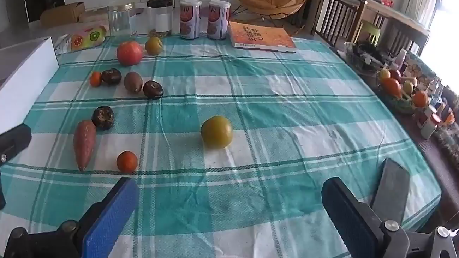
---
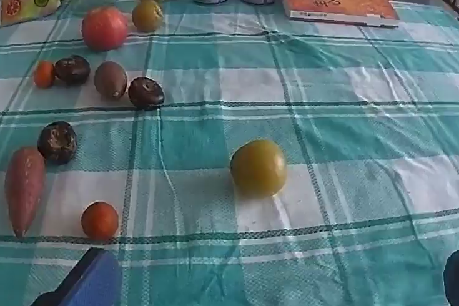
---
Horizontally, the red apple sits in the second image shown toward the left.
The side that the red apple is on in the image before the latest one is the left.
